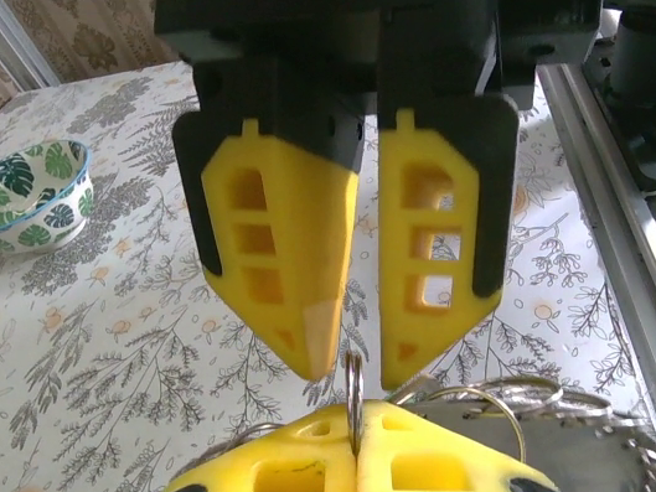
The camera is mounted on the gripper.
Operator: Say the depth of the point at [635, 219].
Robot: Around 28.5 cm.
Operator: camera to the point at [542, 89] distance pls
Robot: Around 40.5 cm.
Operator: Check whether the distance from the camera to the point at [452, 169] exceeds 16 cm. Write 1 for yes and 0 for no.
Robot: 0
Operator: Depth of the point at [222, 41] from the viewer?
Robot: Around 10.5 cm.
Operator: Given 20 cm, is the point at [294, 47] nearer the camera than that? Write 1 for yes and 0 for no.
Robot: 1
